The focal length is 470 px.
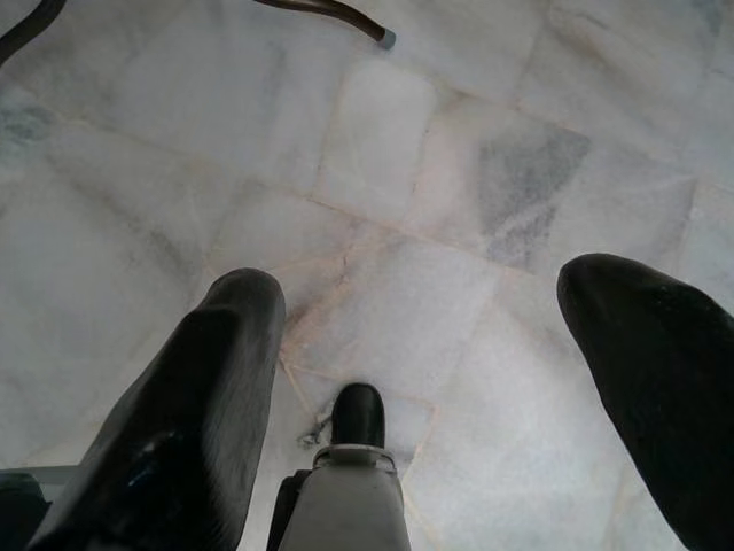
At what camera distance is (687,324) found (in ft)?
0.216

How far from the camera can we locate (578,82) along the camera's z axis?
2.470ft

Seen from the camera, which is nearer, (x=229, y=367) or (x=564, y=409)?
(x=229, y=367)

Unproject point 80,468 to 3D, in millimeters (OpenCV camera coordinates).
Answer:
(-33, 23, 53)

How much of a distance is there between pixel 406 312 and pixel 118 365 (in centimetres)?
41.3

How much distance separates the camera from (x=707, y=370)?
2.42 inches

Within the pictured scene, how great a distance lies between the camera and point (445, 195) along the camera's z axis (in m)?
0.705

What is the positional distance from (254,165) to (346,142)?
145mm

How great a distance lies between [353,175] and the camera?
70.3 centimetres

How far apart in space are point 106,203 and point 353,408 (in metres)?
0.469

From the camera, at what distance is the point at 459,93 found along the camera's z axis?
0.734 metres

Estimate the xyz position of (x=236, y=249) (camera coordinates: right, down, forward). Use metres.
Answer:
(-0.193, -0.032, 0.677)

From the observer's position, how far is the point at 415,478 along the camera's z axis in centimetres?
64.1

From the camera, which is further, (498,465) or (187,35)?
(187,35)

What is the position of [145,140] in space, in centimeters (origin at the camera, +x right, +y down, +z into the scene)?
(-34.0, -19.9, 70.0)

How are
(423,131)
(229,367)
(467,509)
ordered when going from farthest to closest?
(423,131) > (467,509) > (229,367)

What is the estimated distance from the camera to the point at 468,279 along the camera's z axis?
68.6cm

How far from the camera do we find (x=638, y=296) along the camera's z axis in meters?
0.076

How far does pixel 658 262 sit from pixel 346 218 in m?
0.482

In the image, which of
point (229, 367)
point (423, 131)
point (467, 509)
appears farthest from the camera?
point (423, 131)

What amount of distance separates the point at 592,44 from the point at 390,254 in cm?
50.1

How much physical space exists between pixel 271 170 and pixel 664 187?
0.615 m
